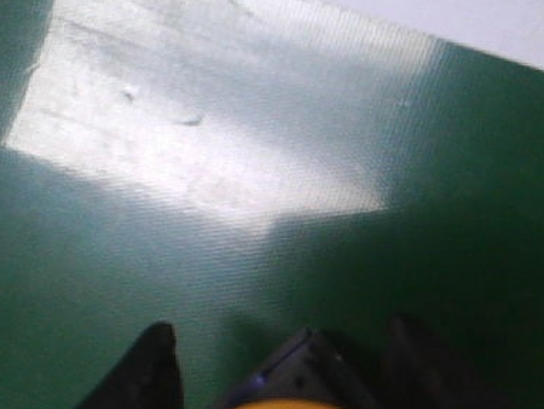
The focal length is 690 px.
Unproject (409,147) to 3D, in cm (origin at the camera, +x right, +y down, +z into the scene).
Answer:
(3.1, -1.3, 15.8)

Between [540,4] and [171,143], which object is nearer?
[171,143]

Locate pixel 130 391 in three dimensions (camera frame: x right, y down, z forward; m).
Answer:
(-0.018, 0.024, 0.091)

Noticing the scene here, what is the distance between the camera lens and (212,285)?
16.1 centimetres

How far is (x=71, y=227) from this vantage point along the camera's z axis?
166 millimetres

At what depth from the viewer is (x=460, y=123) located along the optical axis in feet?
0.515

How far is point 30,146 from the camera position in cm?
16.9

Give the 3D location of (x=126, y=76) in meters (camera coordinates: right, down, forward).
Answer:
(-0.035, -0.031, 0.167)

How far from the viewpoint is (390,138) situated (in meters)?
0.158

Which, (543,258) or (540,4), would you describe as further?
(540,4)

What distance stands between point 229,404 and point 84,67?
0.281ft

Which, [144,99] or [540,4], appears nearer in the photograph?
[144,99]

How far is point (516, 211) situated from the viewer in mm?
154

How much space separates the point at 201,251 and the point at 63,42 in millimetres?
61

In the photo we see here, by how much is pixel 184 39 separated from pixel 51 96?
3.5 cm

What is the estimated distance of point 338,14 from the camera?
16.2cm

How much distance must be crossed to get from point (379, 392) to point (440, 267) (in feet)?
0.101

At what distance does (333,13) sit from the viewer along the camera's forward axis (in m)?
0.162

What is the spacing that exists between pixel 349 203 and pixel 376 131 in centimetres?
1.8

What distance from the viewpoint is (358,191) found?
159mm

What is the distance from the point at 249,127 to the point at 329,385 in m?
0.061
